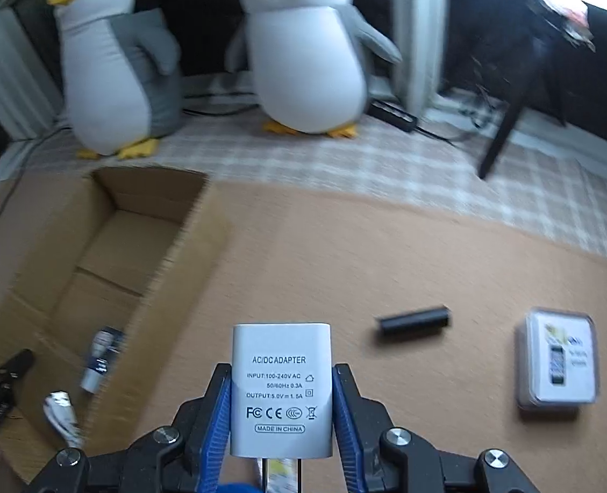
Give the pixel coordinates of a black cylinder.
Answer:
[414, 322]

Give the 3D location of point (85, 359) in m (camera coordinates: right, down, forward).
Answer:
(-0.187, 0.092, 0.227)

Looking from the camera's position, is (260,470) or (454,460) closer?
(454,460)

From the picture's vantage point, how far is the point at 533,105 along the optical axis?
13.29 inches

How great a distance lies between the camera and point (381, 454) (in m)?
0.069

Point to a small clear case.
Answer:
(558, 366)

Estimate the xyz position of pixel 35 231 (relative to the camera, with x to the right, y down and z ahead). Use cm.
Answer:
(-36.1, -3.4, 34.4)

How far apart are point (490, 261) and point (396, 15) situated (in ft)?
0.881

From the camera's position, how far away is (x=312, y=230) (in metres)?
0.282

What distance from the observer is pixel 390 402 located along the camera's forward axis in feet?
0.644

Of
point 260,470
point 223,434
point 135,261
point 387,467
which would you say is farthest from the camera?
point 135,261

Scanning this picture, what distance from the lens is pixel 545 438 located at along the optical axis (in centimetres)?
16.1

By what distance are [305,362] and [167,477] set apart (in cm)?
5.9

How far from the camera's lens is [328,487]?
16.8 cm

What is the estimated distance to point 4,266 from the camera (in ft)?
1.044

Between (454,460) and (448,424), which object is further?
(448,424)

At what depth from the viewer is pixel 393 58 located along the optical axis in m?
0.276

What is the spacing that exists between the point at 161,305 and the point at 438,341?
7.57 inches

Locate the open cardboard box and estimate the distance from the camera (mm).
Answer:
[194, 259], 230 mm

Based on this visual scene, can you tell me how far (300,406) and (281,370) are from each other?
1.4cm

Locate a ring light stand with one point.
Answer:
(516, 114)
